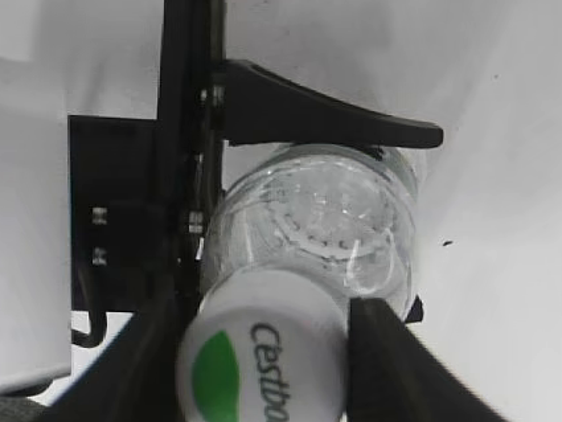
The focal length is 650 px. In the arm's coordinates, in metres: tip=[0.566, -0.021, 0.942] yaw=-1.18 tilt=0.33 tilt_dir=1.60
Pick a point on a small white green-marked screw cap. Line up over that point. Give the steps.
Small white green-marked screw cap: at (259, 377)
Spot straight below the gripper: (265, 347)
Offset right in the picture: about 0.003 m
Offset up in the picture: about 0.003 m
Picture right, in the arm's axes = (cos(yaw), sin(yaw)) = (cos(-1.18), sin(-1.18)) = (0.381, -0.925)
Picture up, in the arm's axes = (-sin(yaw), cos(yaw)) = (0.925, 0.381)
Move = offset right * picture right + offset up * picture up = 0.003 * (0.381, -0.925) + 0.003 * (0.925, 0.381) = (0.004, -0.002) m
New position = tip + move = (0.566, -0.021) + (0.004, -0.002) = (0.570, -0.023) m
Length of the move = sqrt(0.004^2 + (-0.002)^2) = 0.004 m
Lined up to begin with (within 0.02 m)? 0.004 < 0.02, so yes
